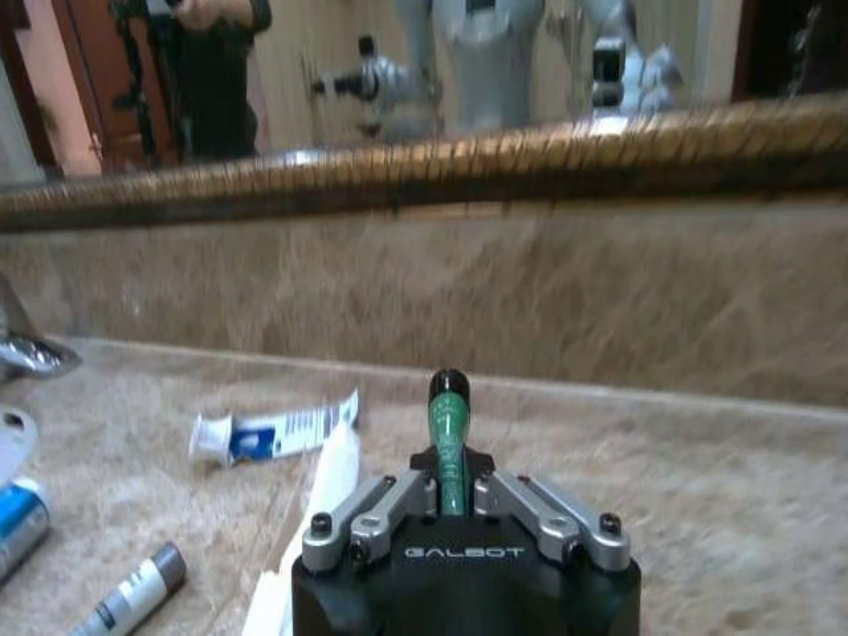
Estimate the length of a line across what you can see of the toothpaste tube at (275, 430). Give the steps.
Actual size ≈ 14.0 cm
Edges: (190, 445), (355, 417)
Size in the image = sqrt((355 - 190)^2 + (445 - 417)^2) = 167 px
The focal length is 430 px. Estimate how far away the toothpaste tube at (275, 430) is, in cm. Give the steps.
Distance = focal length * actual size / size in the image = 430 * 14.0 / 167 = 36.0 cm
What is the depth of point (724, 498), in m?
0.288
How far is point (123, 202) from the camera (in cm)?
52.4
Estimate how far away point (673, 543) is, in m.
0.268
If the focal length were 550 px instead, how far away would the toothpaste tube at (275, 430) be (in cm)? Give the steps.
Distance = focal length * actual size / size in the image = 550 * 14.0 / 167 = 46.1 cm
